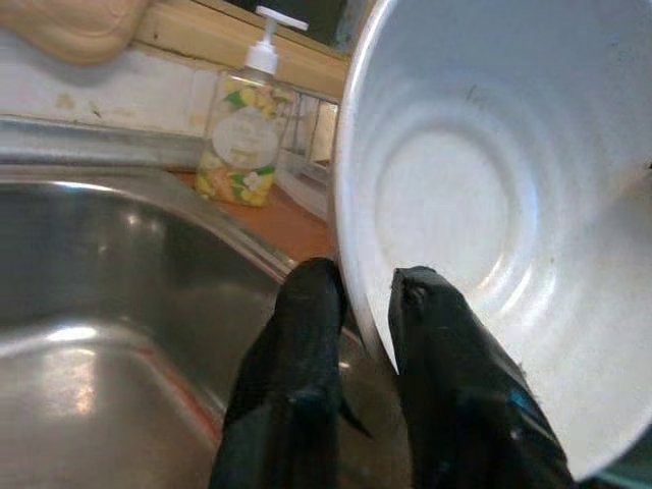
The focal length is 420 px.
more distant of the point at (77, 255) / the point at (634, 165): point at (77, 255)
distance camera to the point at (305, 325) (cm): 7
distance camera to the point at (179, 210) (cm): 35
